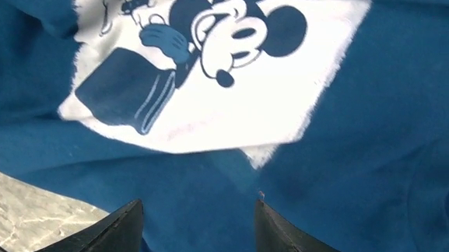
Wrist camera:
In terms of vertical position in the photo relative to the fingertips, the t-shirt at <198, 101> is further up.
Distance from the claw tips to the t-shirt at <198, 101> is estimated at 0.07 meters.
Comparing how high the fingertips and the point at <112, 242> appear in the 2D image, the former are higher.
